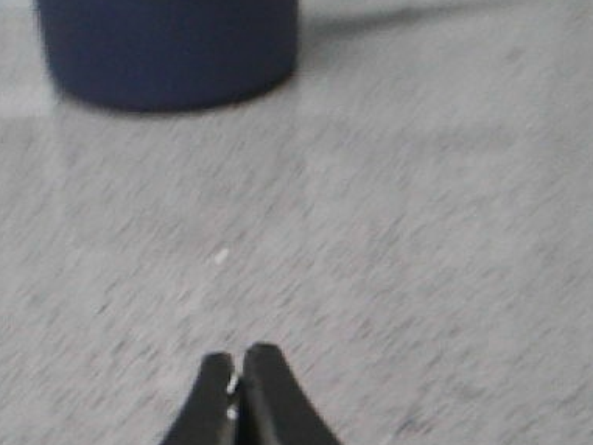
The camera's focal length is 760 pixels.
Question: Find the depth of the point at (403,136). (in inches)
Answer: I'd estimate 15.6in.

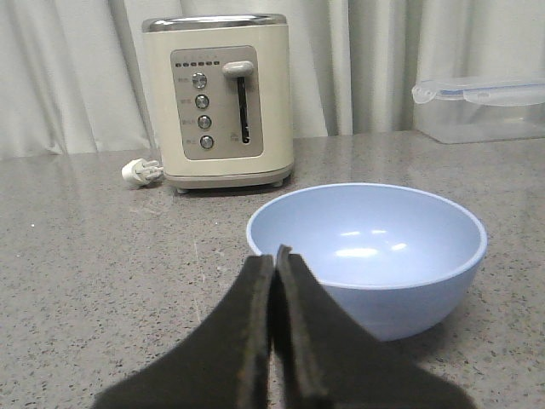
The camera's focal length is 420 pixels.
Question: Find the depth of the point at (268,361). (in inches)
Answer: I'd estimate 3.3in.

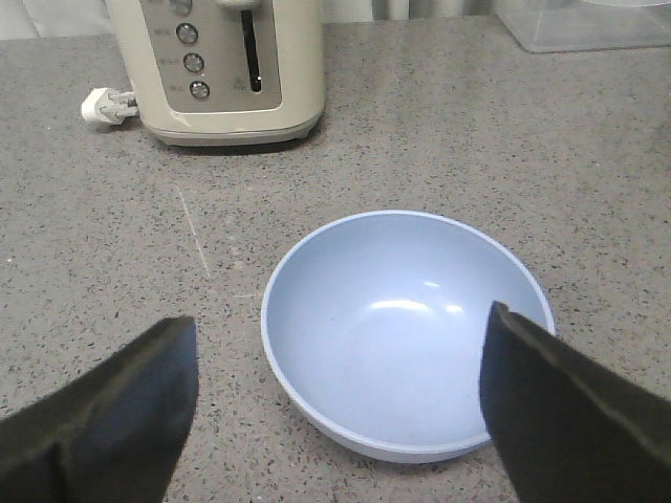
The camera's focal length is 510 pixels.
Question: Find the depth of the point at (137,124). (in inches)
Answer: I'd estimate 18.0in.

